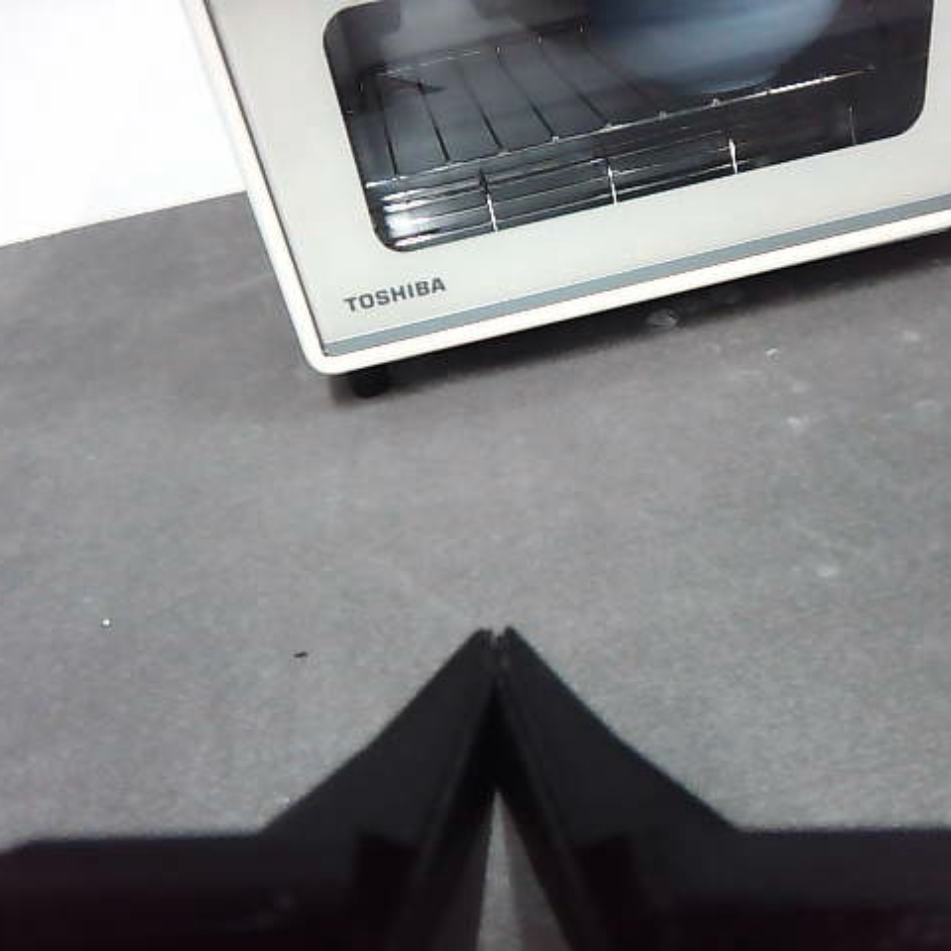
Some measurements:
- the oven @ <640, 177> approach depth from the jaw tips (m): 0.26
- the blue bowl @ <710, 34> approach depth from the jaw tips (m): 0.25
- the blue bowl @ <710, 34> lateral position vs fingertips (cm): right: 8
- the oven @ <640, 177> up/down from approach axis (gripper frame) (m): up: 0.06
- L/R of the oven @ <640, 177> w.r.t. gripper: right
